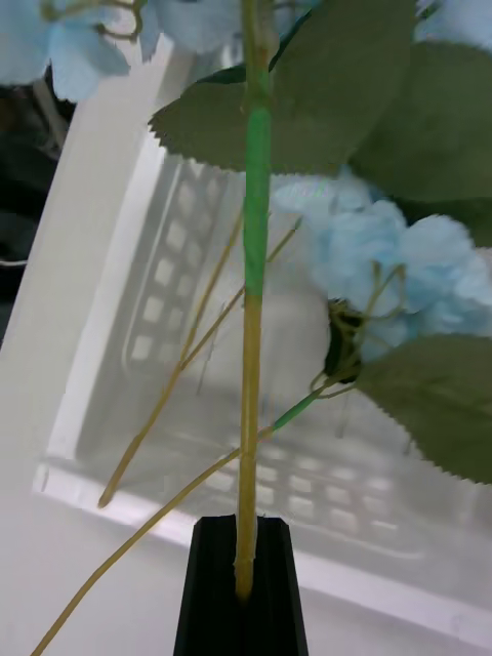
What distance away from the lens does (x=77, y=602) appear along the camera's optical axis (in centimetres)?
30.8

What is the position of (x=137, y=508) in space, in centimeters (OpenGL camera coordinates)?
(-5.1, -8.7, -19.2)

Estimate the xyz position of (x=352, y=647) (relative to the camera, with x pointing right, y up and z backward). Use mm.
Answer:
(78, -229, -285)

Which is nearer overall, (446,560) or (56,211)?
(446,560)

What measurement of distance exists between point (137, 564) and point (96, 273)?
236mm

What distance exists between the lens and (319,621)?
28.9 cm

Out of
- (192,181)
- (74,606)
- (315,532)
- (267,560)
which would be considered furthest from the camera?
(74,606)

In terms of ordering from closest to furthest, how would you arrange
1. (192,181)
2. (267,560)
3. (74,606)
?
(267,560), (192,181), (74,606)

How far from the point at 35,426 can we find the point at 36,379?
39mm

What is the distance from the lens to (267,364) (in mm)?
307

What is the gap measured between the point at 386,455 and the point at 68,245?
1.012 feet

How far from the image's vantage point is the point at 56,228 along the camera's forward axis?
35.0 centimetres

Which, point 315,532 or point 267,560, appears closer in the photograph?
point 267,560

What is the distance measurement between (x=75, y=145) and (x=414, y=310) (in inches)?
12.64

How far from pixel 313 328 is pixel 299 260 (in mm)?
54

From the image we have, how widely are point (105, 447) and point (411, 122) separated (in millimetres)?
246

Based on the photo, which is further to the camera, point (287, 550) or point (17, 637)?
point (17, 637)

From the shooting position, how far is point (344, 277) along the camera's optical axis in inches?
8.70

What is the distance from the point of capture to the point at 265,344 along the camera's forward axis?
30.9 cm

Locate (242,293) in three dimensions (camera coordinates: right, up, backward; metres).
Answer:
(-0.001, 0.027, -0.318)

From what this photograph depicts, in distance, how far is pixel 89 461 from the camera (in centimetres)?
21.2

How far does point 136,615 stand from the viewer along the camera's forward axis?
0.303m

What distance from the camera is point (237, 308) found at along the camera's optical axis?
1.031 ft
